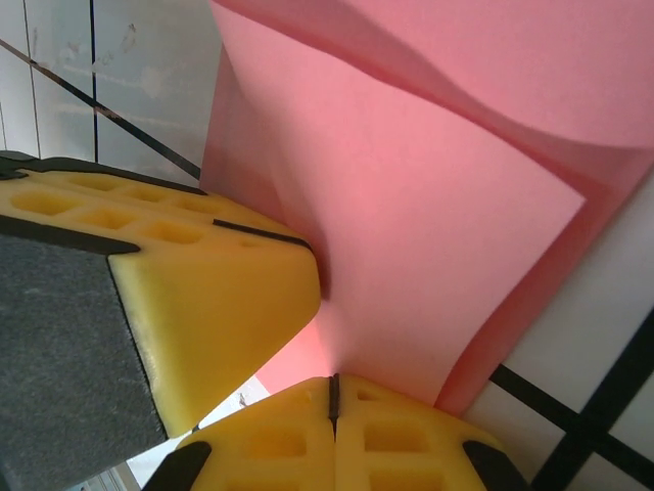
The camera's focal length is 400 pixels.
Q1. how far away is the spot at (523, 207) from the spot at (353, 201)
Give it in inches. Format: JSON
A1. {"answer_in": 1.3}

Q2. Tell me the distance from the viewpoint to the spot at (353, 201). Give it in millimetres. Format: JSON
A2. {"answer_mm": 82}

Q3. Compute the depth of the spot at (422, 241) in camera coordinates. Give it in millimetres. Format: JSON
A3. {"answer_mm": 73}

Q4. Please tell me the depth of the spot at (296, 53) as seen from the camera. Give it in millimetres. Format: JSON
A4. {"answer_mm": 86}

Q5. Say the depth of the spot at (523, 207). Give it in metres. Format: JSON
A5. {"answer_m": 0.060}

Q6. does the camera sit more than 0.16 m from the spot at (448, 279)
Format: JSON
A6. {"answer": false}

